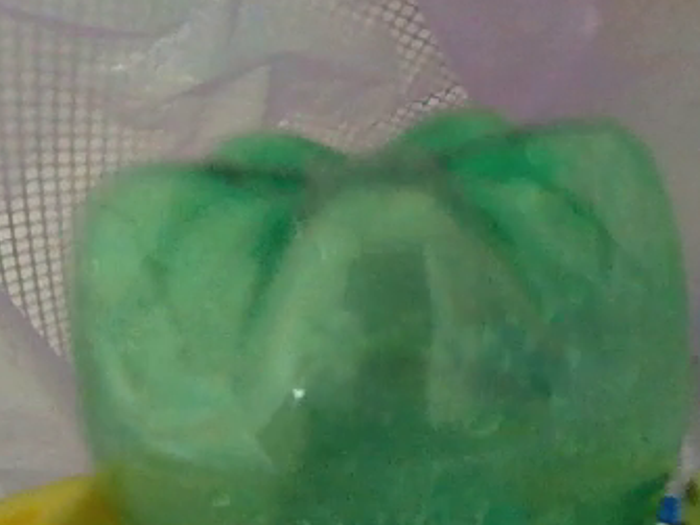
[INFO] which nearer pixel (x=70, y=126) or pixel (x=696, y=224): pixel (x=70, y=126)
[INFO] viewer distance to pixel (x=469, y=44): 15 centimeters
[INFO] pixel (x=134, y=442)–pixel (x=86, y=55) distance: 8 centimeters
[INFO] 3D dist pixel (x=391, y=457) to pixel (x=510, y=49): 9 centimeters
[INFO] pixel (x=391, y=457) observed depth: 8 centimeters
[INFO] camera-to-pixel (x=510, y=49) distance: 15 centimeters
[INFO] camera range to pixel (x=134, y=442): 8 centimeters
